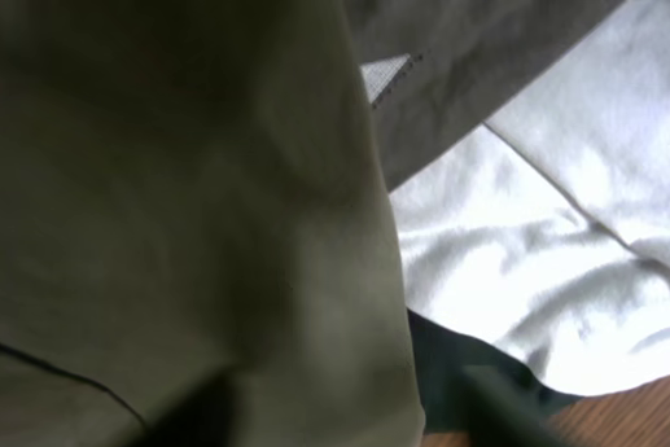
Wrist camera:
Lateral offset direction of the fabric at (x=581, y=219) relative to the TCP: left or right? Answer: Right.
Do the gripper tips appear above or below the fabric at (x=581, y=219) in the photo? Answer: Below.
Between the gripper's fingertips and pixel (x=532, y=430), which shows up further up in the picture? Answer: The gripper's fingertips.
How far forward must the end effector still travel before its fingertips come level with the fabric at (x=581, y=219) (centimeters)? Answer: 4.0 centimeters.
